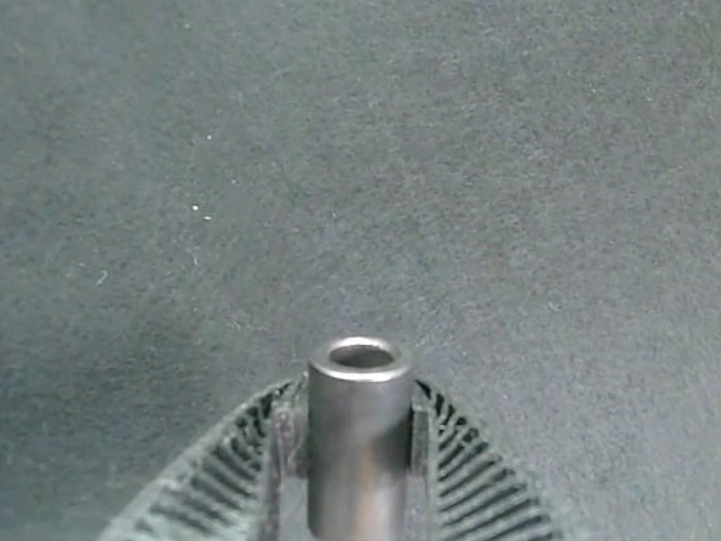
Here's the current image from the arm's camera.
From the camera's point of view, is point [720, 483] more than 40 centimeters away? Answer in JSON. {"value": false}
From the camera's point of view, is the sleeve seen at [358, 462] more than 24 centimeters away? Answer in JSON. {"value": false}
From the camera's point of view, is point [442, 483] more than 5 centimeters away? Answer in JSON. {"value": true}
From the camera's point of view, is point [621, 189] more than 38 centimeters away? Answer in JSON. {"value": false}
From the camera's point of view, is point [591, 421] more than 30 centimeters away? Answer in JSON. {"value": false}
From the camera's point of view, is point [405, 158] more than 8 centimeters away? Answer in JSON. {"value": true}
